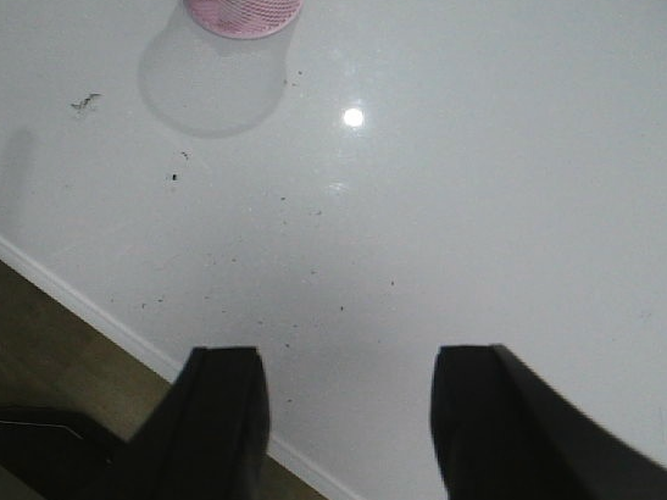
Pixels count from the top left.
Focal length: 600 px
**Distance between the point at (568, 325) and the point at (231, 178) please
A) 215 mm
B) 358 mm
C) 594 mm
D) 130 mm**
A)

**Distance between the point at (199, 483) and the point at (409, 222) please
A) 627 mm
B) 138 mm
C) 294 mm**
C)

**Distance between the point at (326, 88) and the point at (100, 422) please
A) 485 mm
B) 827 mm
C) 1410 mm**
B)

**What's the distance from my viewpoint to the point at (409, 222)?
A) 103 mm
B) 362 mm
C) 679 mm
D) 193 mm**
B)

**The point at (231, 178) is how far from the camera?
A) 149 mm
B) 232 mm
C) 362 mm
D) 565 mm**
C)

